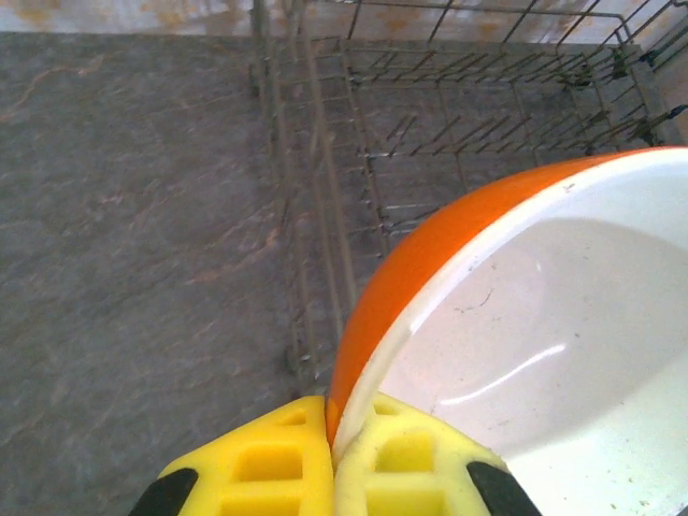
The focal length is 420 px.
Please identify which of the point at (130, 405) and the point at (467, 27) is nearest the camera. the point at (130, 405)
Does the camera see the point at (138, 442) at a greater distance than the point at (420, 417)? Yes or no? yes
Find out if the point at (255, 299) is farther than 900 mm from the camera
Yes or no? no
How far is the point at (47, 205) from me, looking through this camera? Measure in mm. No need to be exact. 422 mm
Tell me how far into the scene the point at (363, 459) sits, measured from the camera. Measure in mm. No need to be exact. 64 mm
